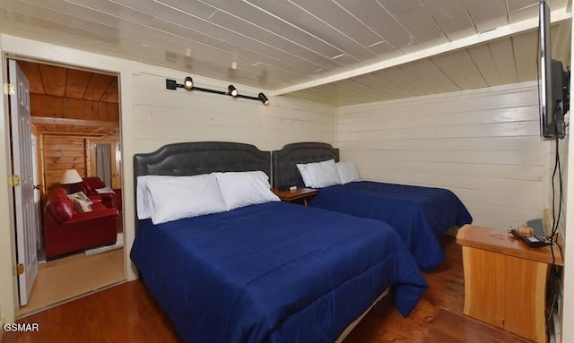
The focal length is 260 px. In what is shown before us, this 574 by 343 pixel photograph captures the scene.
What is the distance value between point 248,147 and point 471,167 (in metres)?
2.97

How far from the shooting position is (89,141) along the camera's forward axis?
719cm

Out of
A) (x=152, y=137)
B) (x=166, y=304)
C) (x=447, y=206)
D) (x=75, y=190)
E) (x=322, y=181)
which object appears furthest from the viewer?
(x=75, y=190)

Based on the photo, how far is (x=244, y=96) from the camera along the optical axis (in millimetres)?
3398

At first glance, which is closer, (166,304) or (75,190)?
(166,304)

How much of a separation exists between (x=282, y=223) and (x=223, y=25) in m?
1.49

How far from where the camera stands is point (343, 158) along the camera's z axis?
16.1 ft

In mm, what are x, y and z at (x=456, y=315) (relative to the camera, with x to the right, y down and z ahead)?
(1318, 1125, 2045)

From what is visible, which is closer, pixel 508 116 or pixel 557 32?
pixel 557 32

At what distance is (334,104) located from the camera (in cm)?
471

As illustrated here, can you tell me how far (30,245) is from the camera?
2406 mm

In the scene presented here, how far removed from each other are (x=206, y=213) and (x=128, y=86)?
4.66 feet

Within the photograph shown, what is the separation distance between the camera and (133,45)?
2.12 metres

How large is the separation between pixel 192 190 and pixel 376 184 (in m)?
2.76

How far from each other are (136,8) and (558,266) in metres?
3.23

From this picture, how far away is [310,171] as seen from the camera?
3.88 meters

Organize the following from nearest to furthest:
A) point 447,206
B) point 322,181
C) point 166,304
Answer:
point 166,304 < point 447,206 < point 322,181

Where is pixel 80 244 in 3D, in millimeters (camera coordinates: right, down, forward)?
(-2553, 908, 3240)

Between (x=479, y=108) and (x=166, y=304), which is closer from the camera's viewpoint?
(x=166, y=304)

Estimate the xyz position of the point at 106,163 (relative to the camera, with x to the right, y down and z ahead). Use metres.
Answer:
(-5.30, -0.24, 7.69)

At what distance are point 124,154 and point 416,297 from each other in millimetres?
2805

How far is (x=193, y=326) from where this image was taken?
54.9 inches

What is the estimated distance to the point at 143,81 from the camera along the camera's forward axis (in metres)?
2.57
